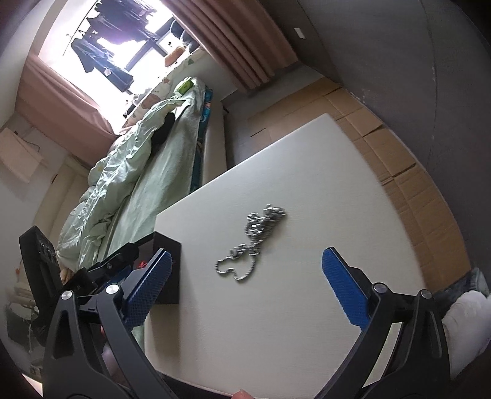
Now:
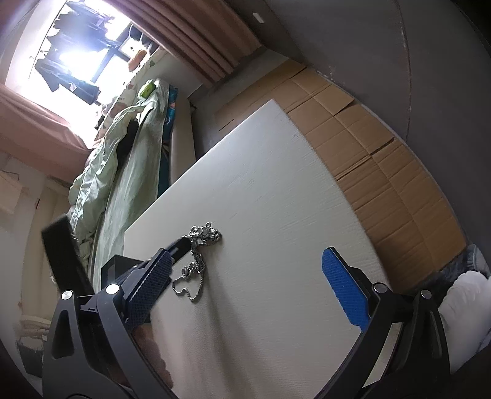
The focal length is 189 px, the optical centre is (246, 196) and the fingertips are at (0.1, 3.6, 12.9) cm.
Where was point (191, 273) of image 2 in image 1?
[240, 254]
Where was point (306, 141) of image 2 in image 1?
[359, 154]
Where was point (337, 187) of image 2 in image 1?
[386, 198]
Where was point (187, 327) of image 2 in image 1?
[227, 307]
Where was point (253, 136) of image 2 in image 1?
[306, 144]
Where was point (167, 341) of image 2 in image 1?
[199, 321]
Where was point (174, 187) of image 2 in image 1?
[219, 180]
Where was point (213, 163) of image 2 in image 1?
[262, 163]
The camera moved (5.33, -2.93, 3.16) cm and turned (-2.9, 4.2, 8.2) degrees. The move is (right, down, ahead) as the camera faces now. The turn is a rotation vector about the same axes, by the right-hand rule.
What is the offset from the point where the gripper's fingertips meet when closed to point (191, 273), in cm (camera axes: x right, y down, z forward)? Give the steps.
In image 1: (240, 254)
Lens distortion: too large to triangulate
Depth ≈ 21.6 cm
Right of the camera ≈ -6.9 cm
Down from the camera ≈ 9.6 cm
Offset = (right, down, depth) - fingertips = (-6.9, 9.6, 21.6) - (0.1, 3.6, 12.9) = (-7.0, 6.0, 8.7) cm
Between the fingers? no
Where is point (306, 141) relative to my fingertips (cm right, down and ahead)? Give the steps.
In image 1: (359, 154)
Lens distortion: too large to triangulate
Depth ≈ 18.0 cm
Right of the camera ≈ 6.1 cm
Down from the camera ≈ -5.6 cm
Offset = (right, down, depth) - fingertips = (6.1, -5.6, 18.0) - (0.1, 3.6, 12.9) = (6.0, -9.2, 5.1) cm
Between the fingers? no
